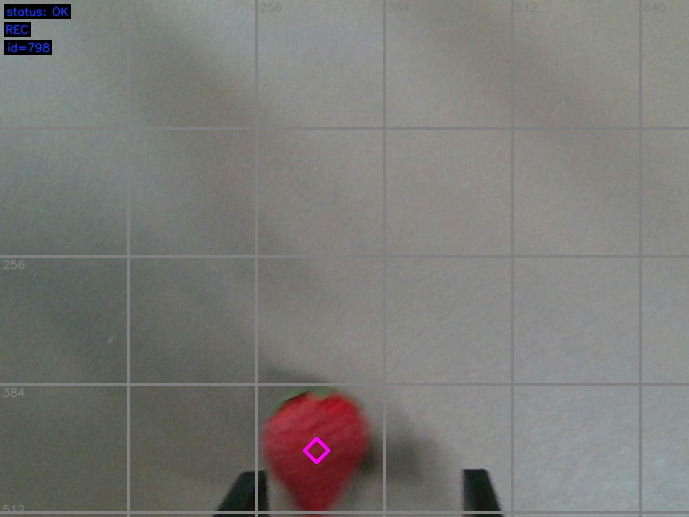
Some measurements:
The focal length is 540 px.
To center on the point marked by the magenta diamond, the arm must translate left.
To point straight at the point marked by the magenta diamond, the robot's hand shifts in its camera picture up.
